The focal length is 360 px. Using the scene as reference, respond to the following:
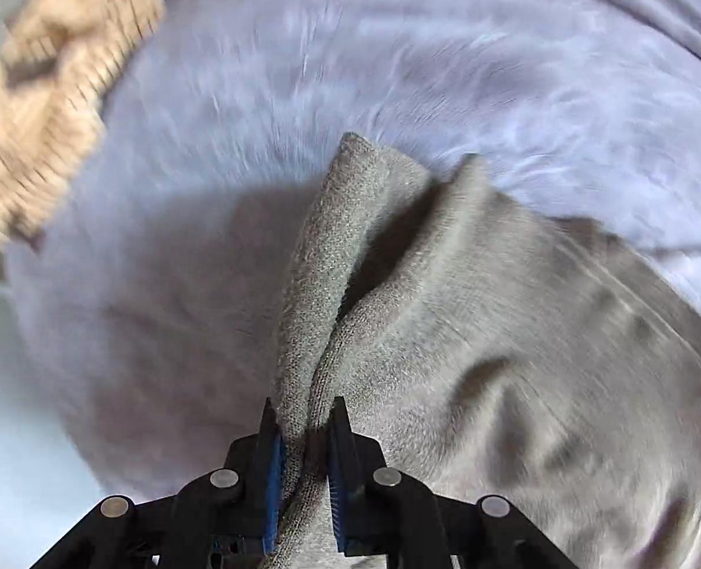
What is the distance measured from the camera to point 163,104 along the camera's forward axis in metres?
0.35

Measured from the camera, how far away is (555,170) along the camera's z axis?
205 mm

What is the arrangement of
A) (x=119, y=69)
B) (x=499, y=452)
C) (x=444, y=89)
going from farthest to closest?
(x=119, y=69) → (x=444, y=89) → (x=499, y=452)

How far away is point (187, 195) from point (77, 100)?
22.9 centimetres

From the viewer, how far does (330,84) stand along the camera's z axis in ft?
1.00

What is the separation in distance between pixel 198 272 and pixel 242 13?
32.0 centimetres

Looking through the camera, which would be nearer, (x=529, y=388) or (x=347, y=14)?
(x=529, y=388)

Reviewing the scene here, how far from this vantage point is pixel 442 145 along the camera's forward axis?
25.3 cm

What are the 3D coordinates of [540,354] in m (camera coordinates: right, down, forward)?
(0.125, 0.042, 0.206)

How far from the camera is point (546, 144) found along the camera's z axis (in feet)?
0.68

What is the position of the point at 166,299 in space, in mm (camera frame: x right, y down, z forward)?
(-185, 12, 328)

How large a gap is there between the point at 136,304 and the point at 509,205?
0.37 m

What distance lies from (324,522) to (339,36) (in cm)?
39.4

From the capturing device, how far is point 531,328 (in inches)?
8.23

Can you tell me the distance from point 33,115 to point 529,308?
577mm

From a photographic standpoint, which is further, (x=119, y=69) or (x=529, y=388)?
(x=119, y=69)

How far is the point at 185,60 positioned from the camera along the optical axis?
34.2 centimetres

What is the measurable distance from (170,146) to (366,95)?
221 mm

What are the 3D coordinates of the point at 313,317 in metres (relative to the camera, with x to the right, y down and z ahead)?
(-0.011, 0.010, 0.107)

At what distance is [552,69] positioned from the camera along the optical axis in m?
0.23

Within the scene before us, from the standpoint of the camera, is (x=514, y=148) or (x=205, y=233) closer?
(x=514, y=148)

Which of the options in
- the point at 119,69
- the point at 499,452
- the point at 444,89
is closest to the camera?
the point at 499,452

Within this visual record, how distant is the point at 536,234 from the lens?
0.22 m
